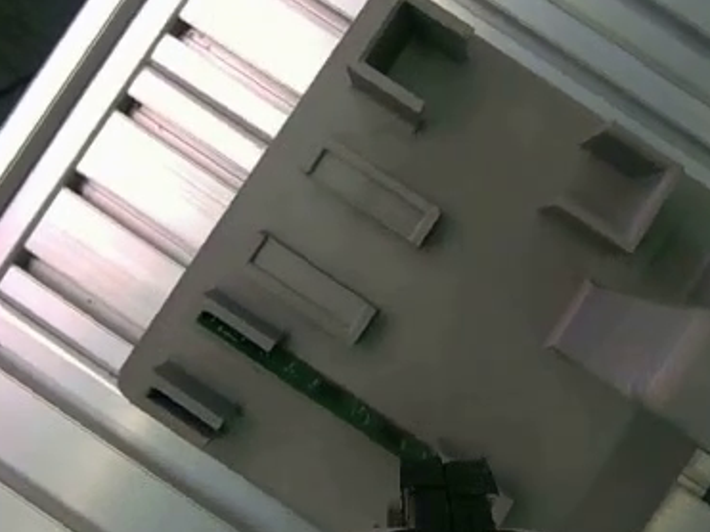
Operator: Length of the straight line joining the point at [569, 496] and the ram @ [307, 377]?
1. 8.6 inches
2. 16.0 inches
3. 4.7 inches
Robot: 3
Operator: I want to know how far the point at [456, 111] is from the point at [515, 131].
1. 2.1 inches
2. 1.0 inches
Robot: 2
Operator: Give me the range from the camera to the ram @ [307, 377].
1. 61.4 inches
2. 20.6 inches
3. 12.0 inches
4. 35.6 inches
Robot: 3
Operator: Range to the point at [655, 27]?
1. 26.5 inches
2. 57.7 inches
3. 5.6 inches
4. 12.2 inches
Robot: 4
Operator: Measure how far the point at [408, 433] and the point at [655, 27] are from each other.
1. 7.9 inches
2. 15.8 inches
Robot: 1
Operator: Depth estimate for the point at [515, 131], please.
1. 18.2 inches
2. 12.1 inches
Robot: 2
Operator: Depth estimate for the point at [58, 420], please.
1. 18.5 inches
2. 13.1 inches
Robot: 2
